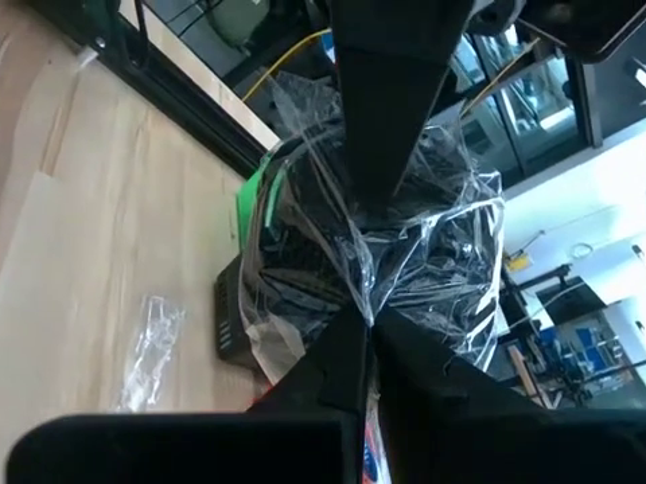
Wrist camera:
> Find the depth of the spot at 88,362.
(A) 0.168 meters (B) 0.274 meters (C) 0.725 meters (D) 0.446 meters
(B) 0.274 meters
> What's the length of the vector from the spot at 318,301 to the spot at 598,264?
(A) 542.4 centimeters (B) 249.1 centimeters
(A) 542.4 centimeters
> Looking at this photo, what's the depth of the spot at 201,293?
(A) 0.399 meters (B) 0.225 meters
(A) 0.399 meters
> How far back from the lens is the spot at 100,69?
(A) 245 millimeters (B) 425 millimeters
(B) 425 millimeters
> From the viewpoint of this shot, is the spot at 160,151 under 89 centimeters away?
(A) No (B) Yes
(B) Yes
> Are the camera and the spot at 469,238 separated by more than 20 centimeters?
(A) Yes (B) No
(B) No
